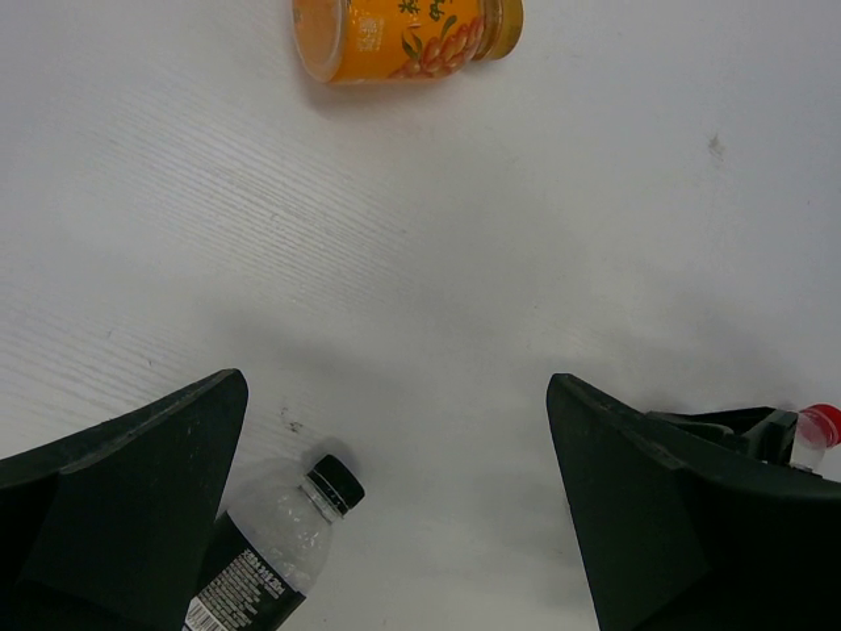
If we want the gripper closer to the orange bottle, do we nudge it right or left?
left

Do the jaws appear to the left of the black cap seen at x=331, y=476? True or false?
False

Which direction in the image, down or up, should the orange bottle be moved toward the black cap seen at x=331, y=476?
down

